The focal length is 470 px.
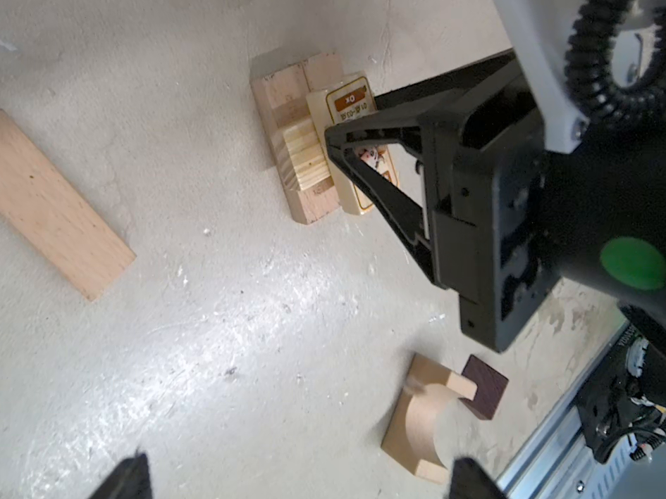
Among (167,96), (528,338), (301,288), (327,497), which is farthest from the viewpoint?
(528,338)

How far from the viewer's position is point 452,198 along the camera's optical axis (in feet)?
0.434

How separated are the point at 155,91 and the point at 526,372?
13.66 inches

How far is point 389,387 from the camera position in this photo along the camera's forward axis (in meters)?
0.320

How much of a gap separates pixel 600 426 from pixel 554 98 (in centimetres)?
42.9

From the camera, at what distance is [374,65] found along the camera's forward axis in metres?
0.274

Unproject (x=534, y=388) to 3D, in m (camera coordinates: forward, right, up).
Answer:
(0.418, 0.160, -0.100)

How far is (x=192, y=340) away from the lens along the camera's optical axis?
23.7 cm

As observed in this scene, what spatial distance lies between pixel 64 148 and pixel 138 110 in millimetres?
34

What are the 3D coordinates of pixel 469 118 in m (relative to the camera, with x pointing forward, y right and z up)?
(0.138, 0.040, 0.037)

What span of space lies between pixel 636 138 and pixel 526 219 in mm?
34

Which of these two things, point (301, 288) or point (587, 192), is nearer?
point (587, 192)

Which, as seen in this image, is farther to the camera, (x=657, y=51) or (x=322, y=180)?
(x=322, y=180)

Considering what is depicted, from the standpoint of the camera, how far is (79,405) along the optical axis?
0.211 m

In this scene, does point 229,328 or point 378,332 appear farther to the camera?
point 378,332

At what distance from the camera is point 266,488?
276 millimetres

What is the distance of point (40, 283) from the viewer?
0.193 m

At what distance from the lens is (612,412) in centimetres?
48.0

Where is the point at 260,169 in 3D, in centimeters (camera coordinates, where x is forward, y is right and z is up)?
(24.2, -3.9, 4.0)

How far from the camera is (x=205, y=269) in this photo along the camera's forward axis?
23.4 centimetres

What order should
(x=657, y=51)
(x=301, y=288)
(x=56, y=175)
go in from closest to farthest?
1. (x=657, y=51)
2. (x=56, y=175)
3. (x=301, y=288)

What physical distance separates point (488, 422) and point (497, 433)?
0.016 metres

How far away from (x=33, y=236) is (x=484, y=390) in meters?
0.298
